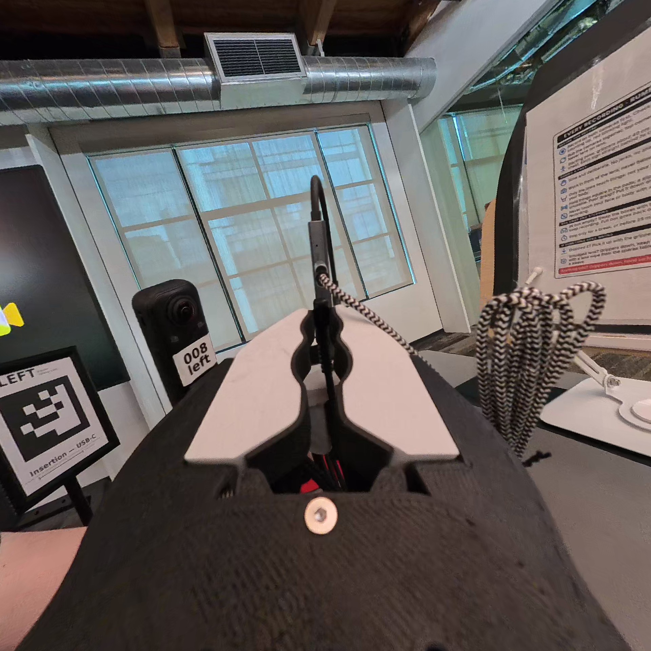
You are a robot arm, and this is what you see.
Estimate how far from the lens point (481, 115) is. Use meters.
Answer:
Approx. 3.98m
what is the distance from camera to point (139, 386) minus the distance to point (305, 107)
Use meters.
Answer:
Approx. -0.60m
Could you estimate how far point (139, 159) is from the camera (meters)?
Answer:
Approx. 2.58m
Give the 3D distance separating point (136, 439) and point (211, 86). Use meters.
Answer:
Approx. 2.87m
